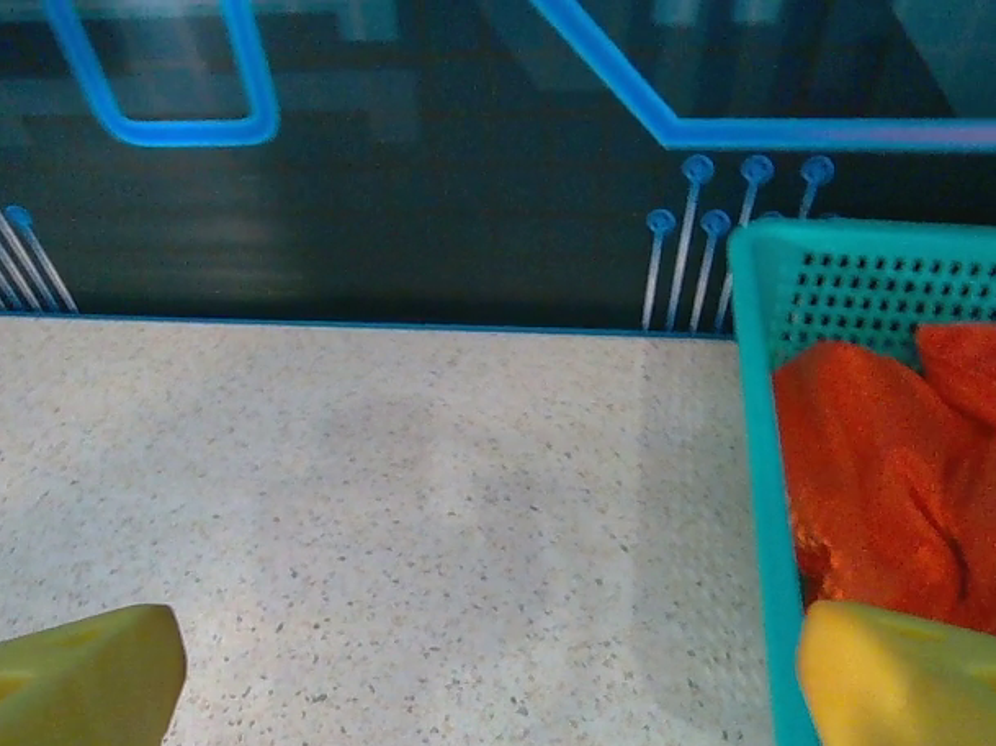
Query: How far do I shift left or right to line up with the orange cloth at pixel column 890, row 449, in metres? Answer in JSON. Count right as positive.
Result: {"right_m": 0.199}
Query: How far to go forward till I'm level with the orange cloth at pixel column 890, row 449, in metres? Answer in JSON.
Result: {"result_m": 0.201}
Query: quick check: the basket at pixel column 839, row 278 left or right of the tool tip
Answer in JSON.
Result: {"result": "right"}
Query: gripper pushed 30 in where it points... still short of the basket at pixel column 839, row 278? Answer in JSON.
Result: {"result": false}
